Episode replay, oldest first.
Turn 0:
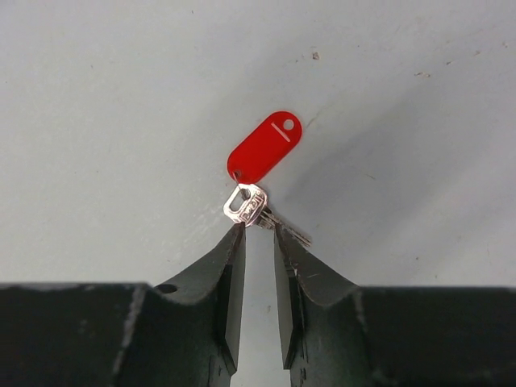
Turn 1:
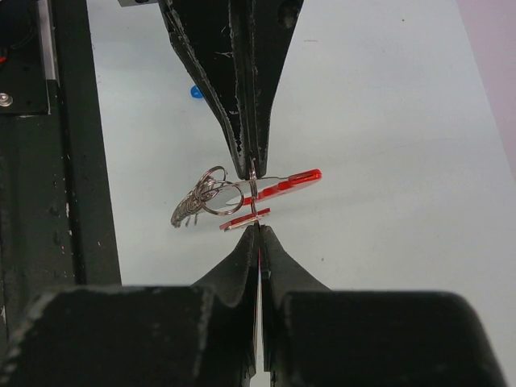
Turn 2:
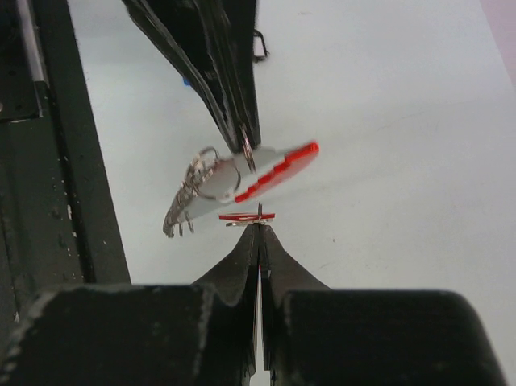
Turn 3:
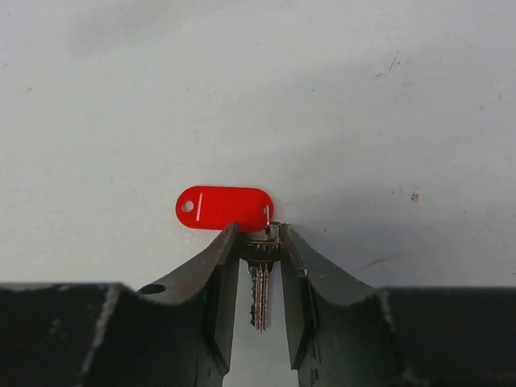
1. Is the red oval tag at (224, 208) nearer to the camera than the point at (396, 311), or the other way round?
point at (396, 311)
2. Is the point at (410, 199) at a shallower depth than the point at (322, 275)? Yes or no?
No
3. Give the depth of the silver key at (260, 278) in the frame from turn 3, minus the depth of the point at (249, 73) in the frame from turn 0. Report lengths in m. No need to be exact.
-0.03
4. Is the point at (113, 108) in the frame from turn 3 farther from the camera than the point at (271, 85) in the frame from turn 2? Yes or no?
No
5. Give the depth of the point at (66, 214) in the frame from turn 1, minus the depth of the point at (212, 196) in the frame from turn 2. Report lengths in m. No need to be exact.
0.16
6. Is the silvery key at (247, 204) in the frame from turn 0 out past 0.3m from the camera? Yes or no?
No
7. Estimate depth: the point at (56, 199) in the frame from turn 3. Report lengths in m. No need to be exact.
0.17
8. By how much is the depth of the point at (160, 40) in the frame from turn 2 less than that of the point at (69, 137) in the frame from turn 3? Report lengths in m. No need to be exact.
0.06
